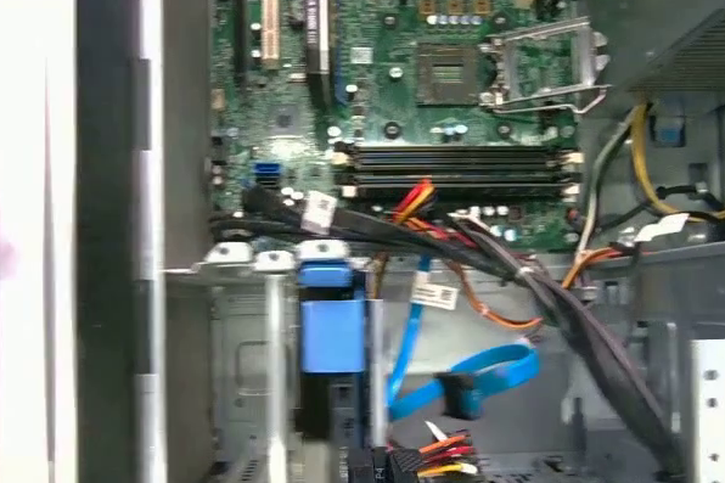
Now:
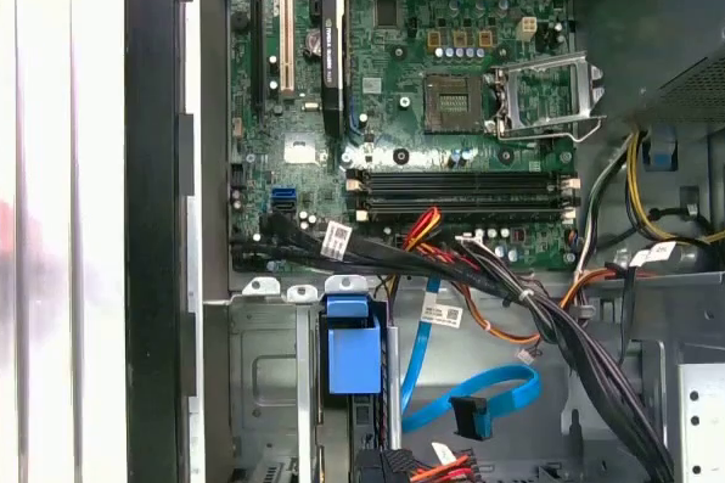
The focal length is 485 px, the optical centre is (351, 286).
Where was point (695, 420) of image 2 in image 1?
[711, 402]
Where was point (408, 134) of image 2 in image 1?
[399, 107]
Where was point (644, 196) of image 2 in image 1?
[650, 172]
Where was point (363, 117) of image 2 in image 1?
[351, 88]
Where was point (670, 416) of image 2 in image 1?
[682, 400]
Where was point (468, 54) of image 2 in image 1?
[464, 21]
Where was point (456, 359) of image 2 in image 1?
[450, 345]
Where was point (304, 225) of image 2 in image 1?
[289, 202]
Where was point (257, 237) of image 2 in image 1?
[238, 215]
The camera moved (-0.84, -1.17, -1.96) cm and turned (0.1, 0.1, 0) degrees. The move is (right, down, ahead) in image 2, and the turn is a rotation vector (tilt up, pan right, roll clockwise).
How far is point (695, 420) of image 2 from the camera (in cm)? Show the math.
Same point in image 1: (711, 402)
Lens distortion: small
Corrected for the turn = (711, 402) rotated by (-0.1, -0.1, 0) degrees = (710, 403)
Disparity in y = 403 − 420 = -17 px
Pixels from centre = 403 − 286 = 117 px
Depth = (focal length × move down − pixels from centre × move ahead) ÷ disparity = (485 × (-1.17) − 117 × (-1.96)) ÷ (-17) = (-567.45 − (-229.32)) ÷ (-17) = -338.13 ÷ (-17) = 19.9 cm
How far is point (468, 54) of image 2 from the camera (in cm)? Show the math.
Same point in image 1: (464, 21)
Lens distortion: small
Corrected for the turn = (464, 21) rotated by (-0.1, -0.1, 0) degrees = (463, 22)
Disparity in y = 22 − 54 = -32 px
Pixels from centre = 22 − 286 = -264 px
Depth = (focal length × move down − pixels from centre × move ahead) ÷ disparity = (485 × (-1.17) − (-264) × (-1.96)) ÷ (-32) = (-567.45 − 517.44) ÷ (-32) = -1084.89 ÷ (-32) = 33.9 cm
